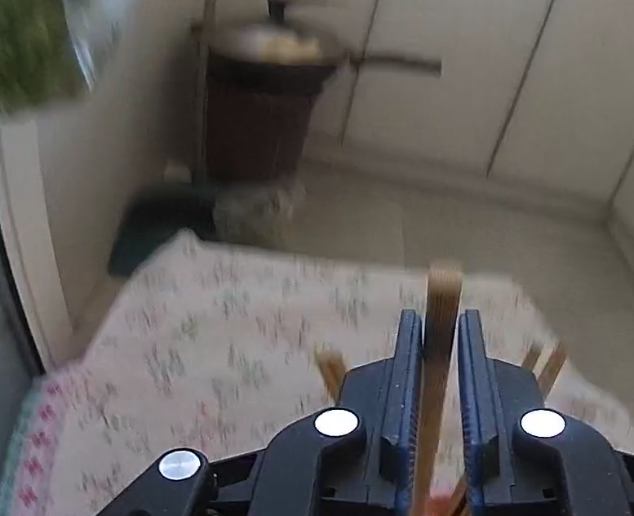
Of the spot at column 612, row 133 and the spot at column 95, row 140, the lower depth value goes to the spot at column 95, row 140.
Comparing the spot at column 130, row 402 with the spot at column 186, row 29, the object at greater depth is the spot at column 186, row 29.
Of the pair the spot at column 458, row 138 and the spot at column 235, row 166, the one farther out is the spot at column 458, row 138.
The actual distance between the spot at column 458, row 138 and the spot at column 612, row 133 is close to 43.9 cm.
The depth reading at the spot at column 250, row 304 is 55.0 cm.
